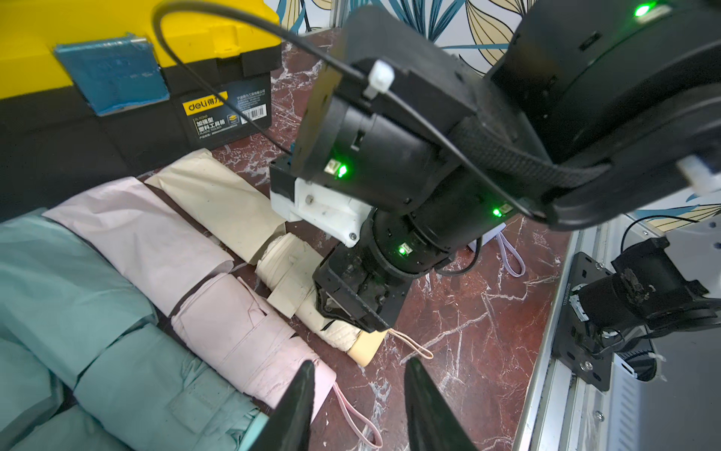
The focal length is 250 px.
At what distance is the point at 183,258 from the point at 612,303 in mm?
518

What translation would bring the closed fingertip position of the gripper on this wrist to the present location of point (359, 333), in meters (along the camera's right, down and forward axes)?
(-0.001, 0.054, 0.163)

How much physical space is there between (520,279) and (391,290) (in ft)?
0.973

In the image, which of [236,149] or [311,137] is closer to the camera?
[311,137]

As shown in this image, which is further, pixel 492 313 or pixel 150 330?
pixel 492 313

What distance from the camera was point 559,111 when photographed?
102mm

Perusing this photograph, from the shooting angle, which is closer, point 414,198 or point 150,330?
point 414,198

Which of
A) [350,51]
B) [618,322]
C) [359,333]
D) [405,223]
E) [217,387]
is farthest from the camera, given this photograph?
[618,322]

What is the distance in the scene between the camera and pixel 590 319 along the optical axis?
0.353 m

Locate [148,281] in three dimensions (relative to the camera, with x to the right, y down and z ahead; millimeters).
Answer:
(-207, 52, 246)

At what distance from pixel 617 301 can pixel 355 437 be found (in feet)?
1.168

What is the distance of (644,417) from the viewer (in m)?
0.319

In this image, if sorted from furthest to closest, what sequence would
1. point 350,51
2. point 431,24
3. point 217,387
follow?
point 431,24 > point 217,387 > point 350,51

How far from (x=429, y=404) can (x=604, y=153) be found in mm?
101

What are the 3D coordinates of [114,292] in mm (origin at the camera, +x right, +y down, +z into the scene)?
(-228, 59, 234)

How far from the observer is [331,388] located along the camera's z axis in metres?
0.261

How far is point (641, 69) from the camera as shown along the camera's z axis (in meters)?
0.080

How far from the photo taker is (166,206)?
12.14 inches

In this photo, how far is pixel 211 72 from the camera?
28.8 centimetres

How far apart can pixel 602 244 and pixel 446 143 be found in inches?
22.14

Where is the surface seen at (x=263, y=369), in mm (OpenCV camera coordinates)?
(-86, 121, 225)

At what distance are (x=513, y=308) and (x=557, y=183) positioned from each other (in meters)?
0.322

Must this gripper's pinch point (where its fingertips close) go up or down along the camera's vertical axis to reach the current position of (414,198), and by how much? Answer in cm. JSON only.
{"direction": "up", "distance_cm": 6.2}

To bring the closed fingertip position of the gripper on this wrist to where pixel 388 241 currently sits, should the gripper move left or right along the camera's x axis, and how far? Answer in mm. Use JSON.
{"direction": "right", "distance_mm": 20}

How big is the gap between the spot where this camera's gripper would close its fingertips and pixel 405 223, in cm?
8.9

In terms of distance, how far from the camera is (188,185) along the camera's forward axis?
1.022ft

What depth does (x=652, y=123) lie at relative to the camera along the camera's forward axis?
0.082 m
